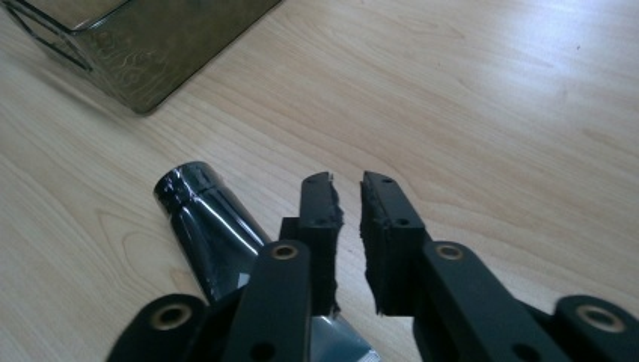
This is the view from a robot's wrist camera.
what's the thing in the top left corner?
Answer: It's a greenish-brown basket or tray with a dark wire frame.
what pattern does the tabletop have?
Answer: light wood grain
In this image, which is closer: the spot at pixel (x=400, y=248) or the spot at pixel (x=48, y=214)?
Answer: The closer one is the spot at pixel (x=400, y=248).
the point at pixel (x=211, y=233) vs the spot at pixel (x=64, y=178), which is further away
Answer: Probably the spot at pixel (x=64, y=178).
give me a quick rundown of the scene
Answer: A black gripper with two jaws is over a light wood-look table. A glossy black tube-like container with a cap lies partly behind the left jaw, and part of a greenish-brown basket or tray shows at the top left. The rest of the table in view is mostly clear.
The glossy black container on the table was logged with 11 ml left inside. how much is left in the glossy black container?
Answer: It has 11 ml left inside.
